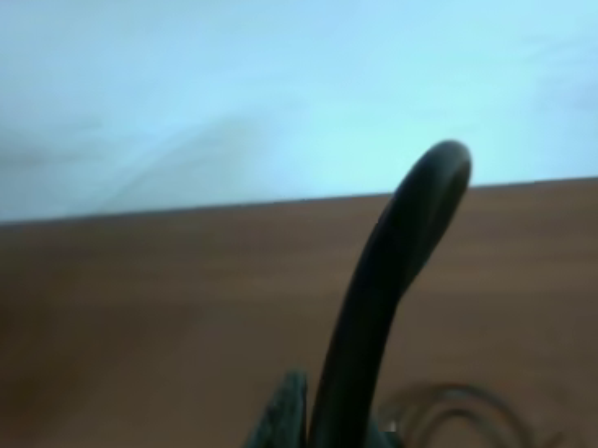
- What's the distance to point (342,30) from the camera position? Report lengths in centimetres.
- 51.1 cm
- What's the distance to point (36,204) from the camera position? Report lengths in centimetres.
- 81.8 cm
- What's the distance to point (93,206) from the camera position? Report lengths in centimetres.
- 80.3 cm
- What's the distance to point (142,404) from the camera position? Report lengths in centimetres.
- 60.6 cm
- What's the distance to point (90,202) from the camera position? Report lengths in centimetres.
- 79.6 cm
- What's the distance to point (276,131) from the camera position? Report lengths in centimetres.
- 63.2 cm
